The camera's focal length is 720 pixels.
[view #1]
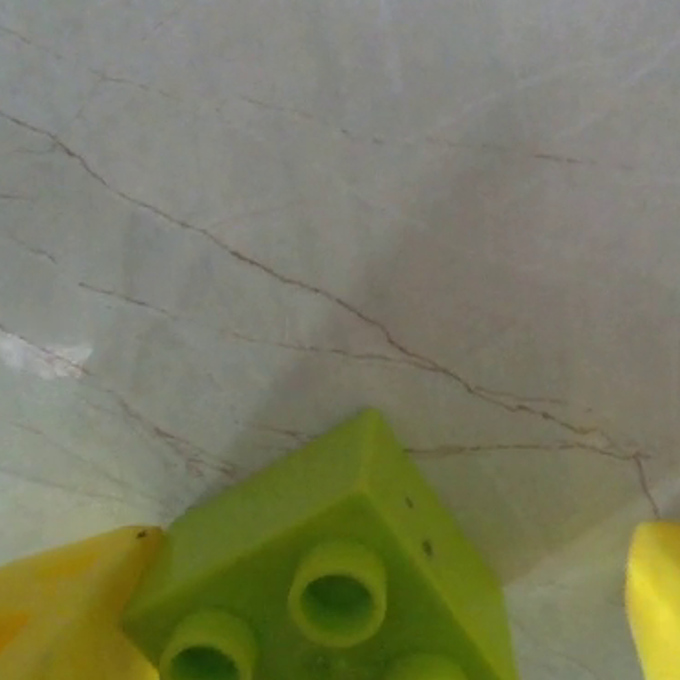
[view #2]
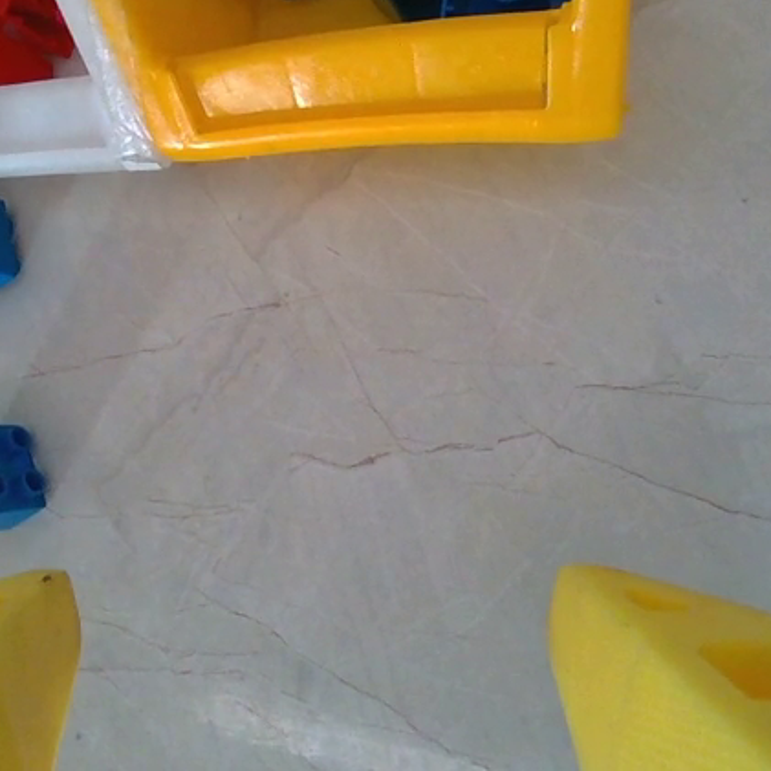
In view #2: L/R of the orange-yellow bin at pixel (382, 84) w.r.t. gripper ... right
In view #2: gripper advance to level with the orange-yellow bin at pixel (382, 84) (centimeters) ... 11
